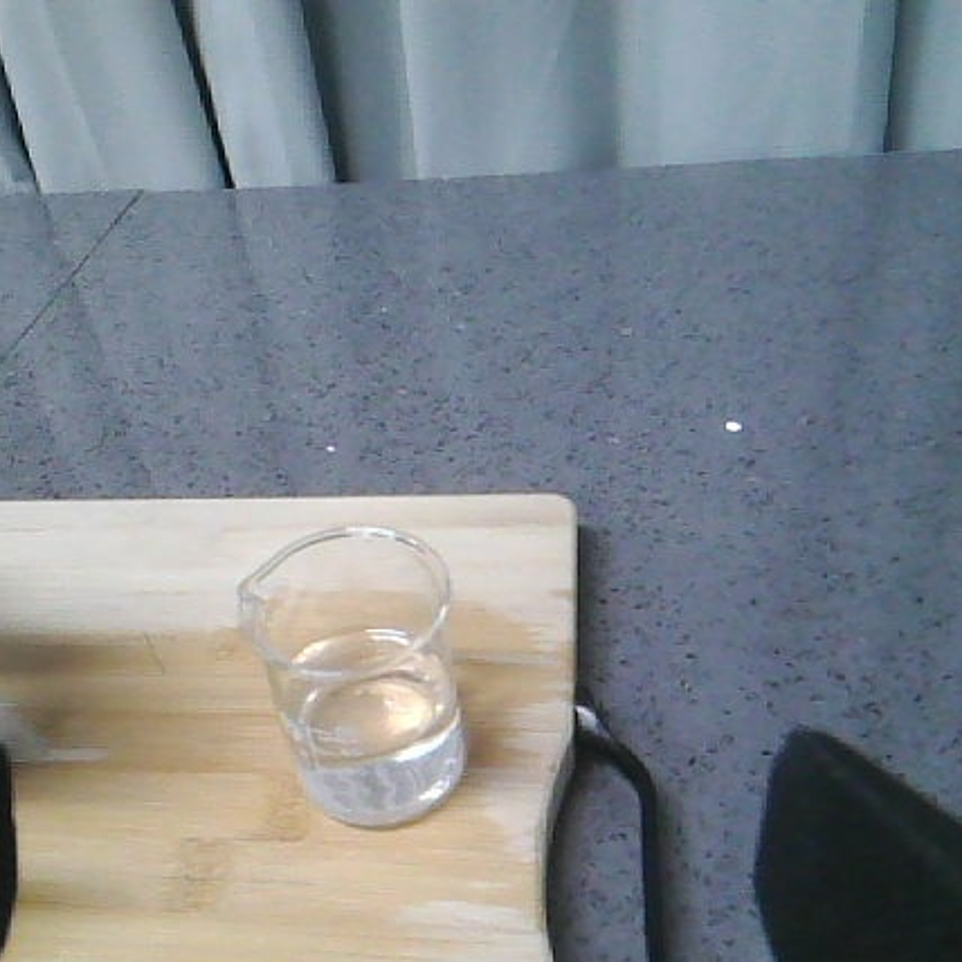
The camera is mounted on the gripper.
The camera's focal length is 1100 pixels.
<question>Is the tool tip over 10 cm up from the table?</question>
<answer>yes</answer>
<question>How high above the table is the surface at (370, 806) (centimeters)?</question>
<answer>2.7</answer>
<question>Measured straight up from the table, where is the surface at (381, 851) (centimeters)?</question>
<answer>1.7</answer>
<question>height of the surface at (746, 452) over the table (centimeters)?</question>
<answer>0.0</answer>
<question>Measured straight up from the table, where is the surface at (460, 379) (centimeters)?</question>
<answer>0.0</answer>
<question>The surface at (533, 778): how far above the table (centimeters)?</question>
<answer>1.7</answer>
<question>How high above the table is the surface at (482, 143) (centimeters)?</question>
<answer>1.8</answer>
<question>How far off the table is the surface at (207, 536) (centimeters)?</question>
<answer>1.7</answer>
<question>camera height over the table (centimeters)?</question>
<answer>24.6</answer>
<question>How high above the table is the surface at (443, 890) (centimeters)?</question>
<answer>1.7</answer>
